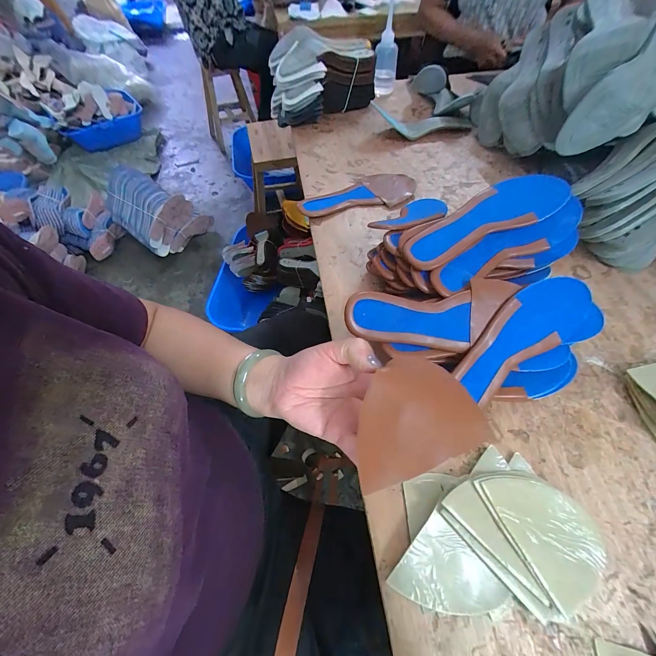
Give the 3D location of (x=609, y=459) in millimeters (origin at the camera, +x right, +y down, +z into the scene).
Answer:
(301, 141, 317)

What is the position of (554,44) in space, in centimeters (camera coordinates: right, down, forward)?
(38.6, -48.2, 50.5)

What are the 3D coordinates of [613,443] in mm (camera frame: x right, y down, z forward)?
(314, 128, 326)

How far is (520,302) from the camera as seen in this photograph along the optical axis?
340 mm

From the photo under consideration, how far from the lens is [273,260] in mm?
1230

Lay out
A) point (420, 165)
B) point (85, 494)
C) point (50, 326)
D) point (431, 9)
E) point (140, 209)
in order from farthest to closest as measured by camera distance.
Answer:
point (140, 209) > point (431, 9) > point (420, 165) > point (50, 326) > point (85, 494)

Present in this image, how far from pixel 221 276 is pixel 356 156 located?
83.8 centimetres

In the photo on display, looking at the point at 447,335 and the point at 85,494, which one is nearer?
the point at 85,494

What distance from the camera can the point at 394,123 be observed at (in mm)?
697

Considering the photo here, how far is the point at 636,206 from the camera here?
0.42m

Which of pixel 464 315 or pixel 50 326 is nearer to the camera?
pixel 50 326

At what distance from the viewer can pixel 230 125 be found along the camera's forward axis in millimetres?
2310

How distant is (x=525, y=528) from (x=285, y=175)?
1.69m

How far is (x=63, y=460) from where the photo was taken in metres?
0.15

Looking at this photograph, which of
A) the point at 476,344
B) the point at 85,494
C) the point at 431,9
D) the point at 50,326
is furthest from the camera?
the point at 431,9

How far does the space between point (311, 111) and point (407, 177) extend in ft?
1.05

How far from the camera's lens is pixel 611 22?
42.0 cm

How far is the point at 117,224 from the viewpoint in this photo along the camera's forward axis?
152.8 centimetres

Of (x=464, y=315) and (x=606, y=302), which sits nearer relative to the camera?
(x=464, y=315)

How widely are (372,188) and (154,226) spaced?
1159 mm

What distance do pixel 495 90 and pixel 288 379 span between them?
745mm

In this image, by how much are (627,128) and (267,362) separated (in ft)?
1.96

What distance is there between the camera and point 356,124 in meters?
0.73
